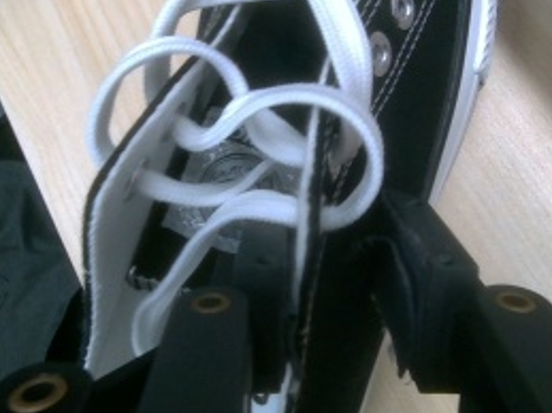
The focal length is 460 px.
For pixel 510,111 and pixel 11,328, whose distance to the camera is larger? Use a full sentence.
Between pixel 510,111 and pixel 11,328, the object deeper in the scene is pixel 11,328.

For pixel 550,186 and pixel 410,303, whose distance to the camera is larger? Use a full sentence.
Between pixel 550,186 and pixel 410,303, the object deeper in the scene is pixel 550,186.

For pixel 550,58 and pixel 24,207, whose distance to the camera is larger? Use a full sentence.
Between pixel 550,58 and pixel 24,207, the object deeper in the scene is pixel 24,207.

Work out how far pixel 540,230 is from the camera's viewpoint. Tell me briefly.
By my estimate, pixel 540,230 is 14.5 cm from the camera.

